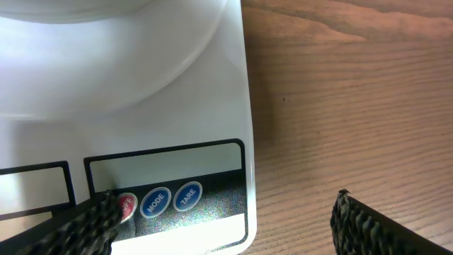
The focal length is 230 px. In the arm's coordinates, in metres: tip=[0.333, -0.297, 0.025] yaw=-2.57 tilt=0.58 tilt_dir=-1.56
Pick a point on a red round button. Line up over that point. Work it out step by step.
Red round button: pixel (127, 205)
Going straight down, the gripper lands at: (215, 199)
Offset right in the picture ≈ -0.039 m
Offset up in the picture ≈ 0.000 m
Picture right, in the arm's axes = (cos(yaw), sin(yaw)) = (cos(-2.57), sin(-2.57)) = (-0.841, -0.541)
Picture up, in the arm's axes = (-sin(yaw), cos(yaw)) = (0.541, -0.841)
Move = offset right × picture right + offset up × picture up = -0.039 × (-0.841, -0.541) + 0.000 × (0.541, -0.841) = (0.033, 0.021) m
Target = tip + move = (0.333, -0.297) + (0.033, 0.021) = (0.366, -0.276) m
Distance to move = √(0.033² + 0.021²) = 0.039 m
Lined up to begin with (within 0.02 m)? 0.039 ≥ 0.02, so no
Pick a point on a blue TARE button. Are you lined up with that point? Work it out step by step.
Blue TARE button: pixel (187, 196)
Going straight down, the gripper lands at: (215, 199)
Offset right in the picture ≈ -0.014 m
Offset up in the picture ≈ 0.003 m
Picture right, in the arm's axes = (cos(yaw), sin(yaw)) = (cos(-2.57), sin(-2.57)) = (-0.841, -0.541)
Picture up, in the arm's axes = (-sin(yaw), cos(yaw)) = (0.541, -0.841)
Move = offset right × picture right + offset up × picture up = -0.014 × (-0.841, -0.541) + 0.003 × (0.541, -0.841) = (0.013, 0.005) m
Target = tip + move = (0.333, -0.297) + (0.013, 0.005) = (0.346, -0.292) m
Distance to move = √(0.013² + 0.005²) = 0.014 m
Lined up (within 0.02 m)? 0.014 < 0.02, so yes
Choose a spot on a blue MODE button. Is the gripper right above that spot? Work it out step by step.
Blue MODE button: pixel (156, 202)
Going straight down, the gripper lands at: (215, 199)
Offset right in the picture ≈ -0.027 m
Offset up in the picture ≈ 0.001 m
Picture right, in the arm's axes = (cos(yaw), sin(yaw)) = (cos(-2.57), sin(-2.57)) = (-0.841, -0.541)
Picture up, in the arm's axes = (-sin(yaw), cos(yaw)) = (0.541, -0.841)
Move = offset right × picture right + offset up × picture up = -0.027 × (-0.841, -0.541) + 0.001 × (0.541, -0.841) = (0.023, 0.014) m
Target = tip + move = (0.333, -0.297) + (0.023, 0.014) = (0.356, -0.283) m
Distance to move = √(0.023² + 0.014²) = 0.027 m
Lined up (within 0.02 m)? 0.027 ≥ 0.02, so no
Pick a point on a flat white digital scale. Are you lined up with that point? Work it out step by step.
Flat white digital scale: pixel (211, 121)
Going straight down, the gripper lands at: (215, 199)
Offset right in the picture ≈ -0.004 m
Offset up in the picture ≈ 0.037 m
Picture right, in the arm's axes = (cos(yaw), sin(yaw)) = (cos(-2.57), sin(-2.57)) = (-0.841, -0.541)
Picture up, in the arm's axes = (-sin(yaw), cos(yaw)) = (0.541, -0.841)
Move = offset right × picture right + offset up × picture up = -0.004 × (-0.841, -0.541) + 0.037 × (0.541, -0.841) = (0.023, -0.029) m
Target = tip + move = (0.333, -0.297) + (0.023, -0.029) = (0.356, -0.326) m
Distance to move = √(0.023² + (-0.029)²) = 0.037 m
Lined up (within 0.02 m)? 0.037 ≥ 0.02, so no
